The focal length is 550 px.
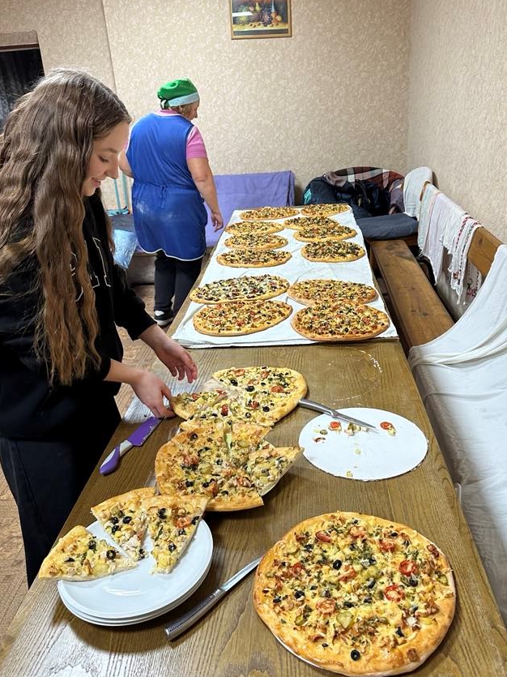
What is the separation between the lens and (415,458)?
3.84ft

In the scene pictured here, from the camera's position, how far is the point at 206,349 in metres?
1.82

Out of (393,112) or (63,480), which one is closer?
(63,480)

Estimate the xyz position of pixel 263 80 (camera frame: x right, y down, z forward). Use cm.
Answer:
(10, -242, 515)

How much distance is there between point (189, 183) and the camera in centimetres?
346

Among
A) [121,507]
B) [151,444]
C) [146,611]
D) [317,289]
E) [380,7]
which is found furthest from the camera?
[380,7]

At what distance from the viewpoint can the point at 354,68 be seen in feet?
16.6

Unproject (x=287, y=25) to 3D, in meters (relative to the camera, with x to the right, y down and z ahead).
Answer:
(0.31, -2.83, 4.95)

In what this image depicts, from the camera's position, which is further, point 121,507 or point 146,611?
point 121,507

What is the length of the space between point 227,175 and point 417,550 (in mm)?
4987

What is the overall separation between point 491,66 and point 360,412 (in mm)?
2106

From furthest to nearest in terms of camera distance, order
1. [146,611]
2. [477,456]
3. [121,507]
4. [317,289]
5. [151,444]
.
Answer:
[317,289], [477,456], [151,444], [121,507], [146,611]

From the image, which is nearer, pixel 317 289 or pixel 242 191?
pixel 317 289

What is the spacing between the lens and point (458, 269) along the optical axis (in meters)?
2.87

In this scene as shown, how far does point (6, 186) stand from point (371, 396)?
971mm

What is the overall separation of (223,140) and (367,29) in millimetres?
1641

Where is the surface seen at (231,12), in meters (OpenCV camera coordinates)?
(-0.20, -2.93, 4.95)

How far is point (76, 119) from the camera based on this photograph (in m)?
1.07

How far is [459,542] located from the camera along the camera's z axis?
96cm

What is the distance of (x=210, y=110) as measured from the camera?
17.4 feet

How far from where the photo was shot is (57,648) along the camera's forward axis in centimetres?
82

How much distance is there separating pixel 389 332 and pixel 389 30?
4217mm

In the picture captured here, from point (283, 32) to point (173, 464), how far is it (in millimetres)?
4899
